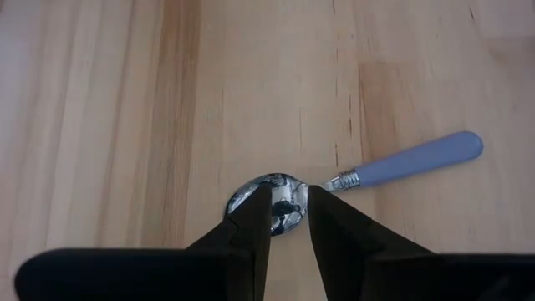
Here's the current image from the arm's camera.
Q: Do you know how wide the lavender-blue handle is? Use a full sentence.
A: The lavender-blue handle is approximately 1.5 centimeters in width.
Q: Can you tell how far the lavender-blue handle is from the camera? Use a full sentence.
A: From the viewpoint of this photo, the lavender-blue handle is 16.6 centimeters away.
